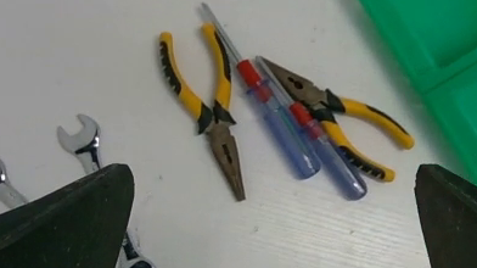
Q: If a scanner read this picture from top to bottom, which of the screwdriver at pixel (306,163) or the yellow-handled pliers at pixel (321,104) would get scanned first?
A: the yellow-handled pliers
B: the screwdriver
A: A
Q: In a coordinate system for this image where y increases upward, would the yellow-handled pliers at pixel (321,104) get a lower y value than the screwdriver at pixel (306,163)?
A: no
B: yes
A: A
